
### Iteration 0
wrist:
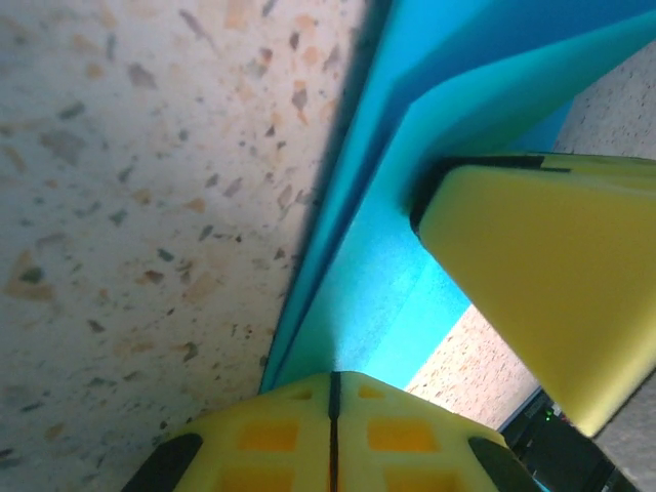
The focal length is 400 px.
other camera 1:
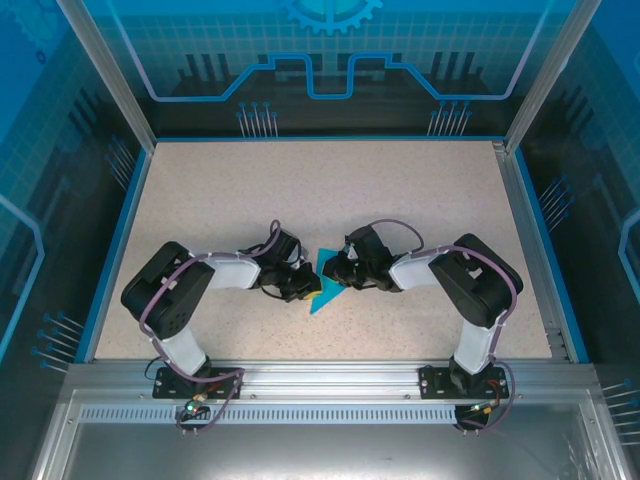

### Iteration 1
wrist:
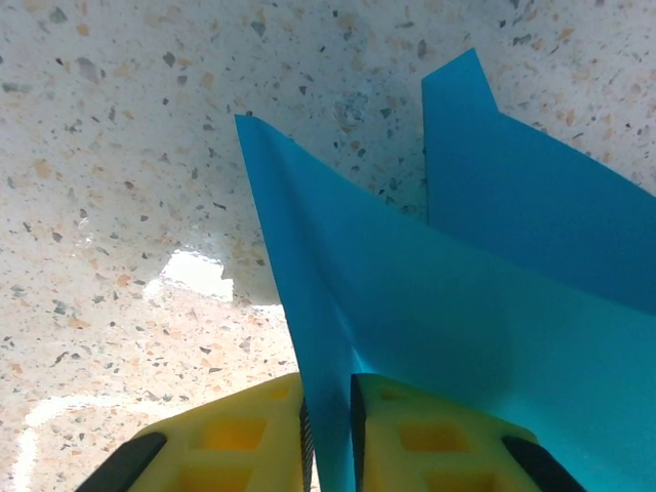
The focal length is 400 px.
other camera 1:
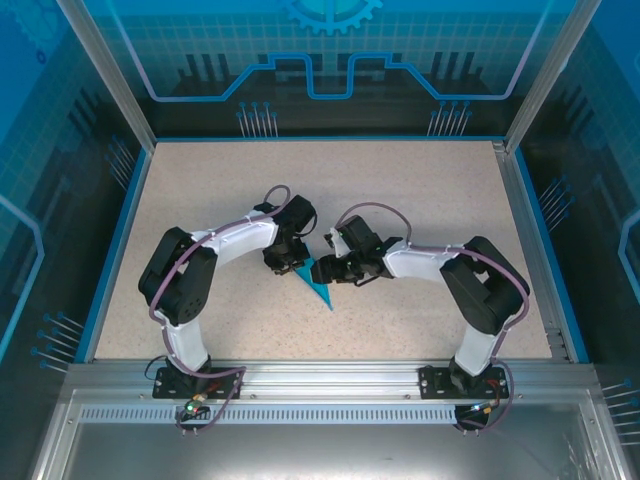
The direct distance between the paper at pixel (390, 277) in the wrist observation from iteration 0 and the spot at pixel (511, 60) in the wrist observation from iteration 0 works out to 47 millimeters.
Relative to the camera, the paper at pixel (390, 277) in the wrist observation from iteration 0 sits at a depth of 88 millimeters.
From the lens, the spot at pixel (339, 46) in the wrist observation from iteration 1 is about 85 millimeters away.
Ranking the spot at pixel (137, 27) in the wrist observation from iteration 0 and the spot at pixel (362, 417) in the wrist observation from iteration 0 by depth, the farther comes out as the spot at pixel (362, 417) in the wrist observation from iteration 0.
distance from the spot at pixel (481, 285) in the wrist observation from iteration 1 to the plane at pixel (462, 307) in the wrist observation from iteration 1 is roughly 8 millimeters
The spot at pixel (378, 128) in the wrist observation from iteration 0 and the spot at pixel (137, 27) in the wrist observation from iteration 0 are 36 millimeters apart.
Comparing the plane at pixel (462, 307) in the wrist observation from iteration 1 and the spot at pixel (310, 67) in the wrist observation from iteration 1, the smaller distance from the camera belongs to the spot at pixel (310, 67) in the wrist observation from iteration 1.
